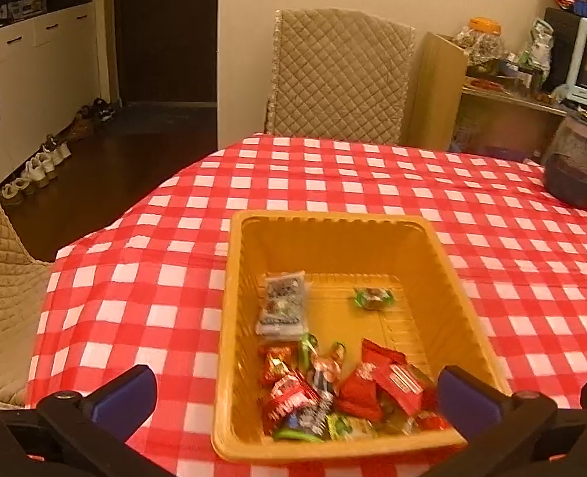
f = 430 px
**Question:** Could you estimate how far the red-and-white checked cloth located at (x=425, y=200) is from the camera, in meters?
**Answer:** 0.635 m

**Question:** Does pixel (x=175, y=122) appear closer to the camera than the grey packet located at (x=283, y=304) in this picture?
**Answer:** No

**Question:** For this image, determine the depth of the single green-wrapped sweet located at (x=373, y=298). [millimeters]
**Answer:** 433 mm

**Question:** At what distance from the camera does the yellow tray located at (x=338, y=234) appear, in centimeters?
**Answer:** 46.2 cm

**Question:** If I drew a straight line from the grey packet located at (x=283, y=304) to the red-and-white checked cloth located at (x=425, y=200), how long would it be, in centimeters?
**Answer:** 33.8 cm

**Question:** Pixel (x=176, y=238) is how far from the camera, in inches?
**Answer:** 20.1 in

